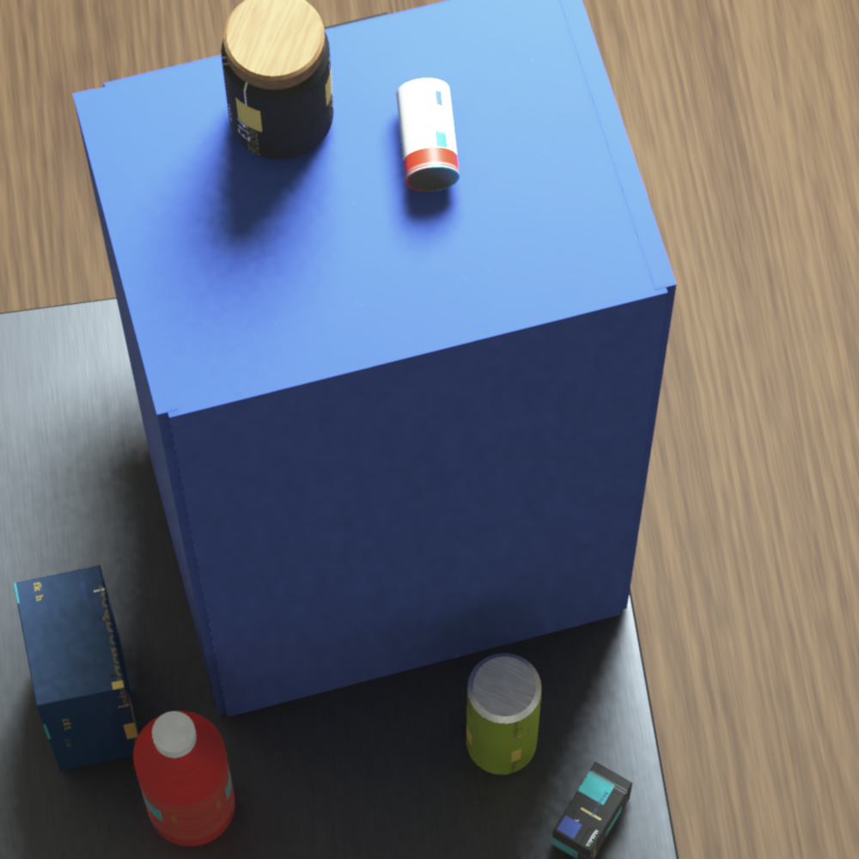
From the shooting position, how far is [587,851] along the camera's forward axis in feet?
8.01

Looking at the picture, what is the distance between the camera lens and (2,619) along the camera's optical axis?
2550 mm

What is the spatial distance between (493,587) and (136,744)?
28.0cm

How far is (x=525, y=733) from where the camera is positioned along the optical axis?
2.42 m

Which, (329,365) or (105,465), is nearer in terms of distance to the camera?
(329,365)

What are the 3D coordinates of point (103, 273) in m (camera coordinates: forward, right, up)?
(3.334, -0.326, 0.156)

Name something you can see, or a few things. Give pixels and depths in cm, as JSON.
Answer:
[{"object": "box", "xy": [592, 813], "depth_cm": 244.6}, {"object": "can", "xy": [502, 713], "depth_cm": 238.0}]

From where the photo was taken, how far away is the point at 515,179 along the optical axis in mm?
2042

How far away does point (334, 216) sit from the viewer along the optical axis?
2032mm

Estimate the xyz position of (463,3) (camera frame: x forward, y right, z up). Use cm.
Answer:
(208.9, 2.1, 26.7)

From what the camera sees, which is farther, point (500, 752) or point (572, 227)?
point (500, 752)

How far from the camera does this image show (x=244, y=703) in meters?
2.50

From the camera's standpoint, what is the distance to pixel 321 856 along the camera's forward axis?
2477 mm

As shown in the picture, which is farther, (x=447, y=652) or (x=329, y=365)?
(x=447, y=652)

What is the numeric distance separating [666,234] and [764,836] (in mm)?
627

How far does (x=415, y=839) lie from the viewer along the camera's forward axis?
97.72 inches

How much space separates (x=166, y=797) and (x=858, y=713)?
3.236 ft

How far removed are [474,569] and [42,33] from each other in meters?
1.26
